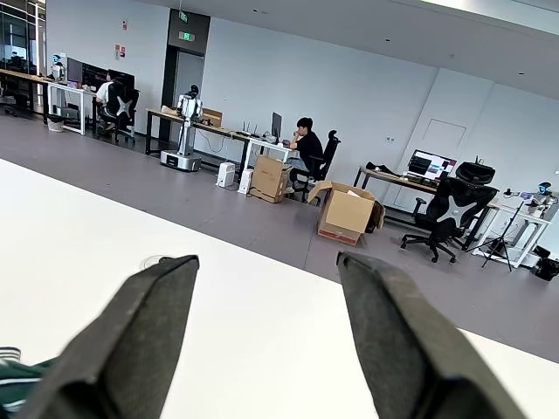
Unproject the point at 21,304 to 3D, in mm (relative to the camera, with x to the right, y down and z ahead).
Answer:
(-269, 79, 274)

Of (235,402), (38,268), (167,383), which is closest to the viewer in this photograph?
(167,383)

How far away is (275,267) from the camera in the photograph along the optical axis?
46.5 cm

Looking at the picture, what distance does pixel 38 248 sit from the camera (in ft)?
1.16

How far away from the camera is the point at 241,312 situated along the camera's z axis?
340 mm

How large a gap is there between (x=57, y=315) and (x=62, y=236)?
16.3 cm

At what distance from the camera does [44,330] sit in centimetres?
25.6

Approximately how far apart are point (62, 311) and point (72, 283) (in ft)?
0.15

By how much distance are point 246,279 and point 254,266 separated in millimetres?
44

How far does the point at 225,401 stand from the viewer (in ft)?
0.77

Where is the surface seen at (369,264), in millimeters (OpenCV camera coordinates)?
(27, 11, 78)

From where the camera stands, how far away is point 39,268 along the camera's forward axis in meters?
0.32

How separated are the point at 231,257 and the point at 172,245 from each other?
0.10 meters

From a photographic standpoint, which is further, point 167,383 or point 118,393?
point 167,383

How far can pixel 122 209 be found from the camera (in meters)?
0.52

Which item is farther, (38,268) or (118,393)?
(38,268)

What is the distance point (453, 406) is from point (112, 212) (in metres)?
0.56

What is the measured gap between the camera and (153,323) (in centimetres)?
6.9

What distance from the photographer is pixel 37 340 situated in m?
0.24

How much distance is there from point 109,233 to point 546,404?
2.180 feet

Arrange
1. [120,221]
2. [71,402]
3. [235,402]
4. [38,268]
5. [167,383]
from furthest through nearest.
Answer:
[120,221] > [38,268] > [235,402] > [167,383] > [71,402]

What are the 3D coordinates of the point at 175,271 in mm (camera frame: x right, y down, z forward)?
(-31, 13, 82)

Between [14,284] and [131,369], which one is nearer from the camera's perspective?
[131,369]
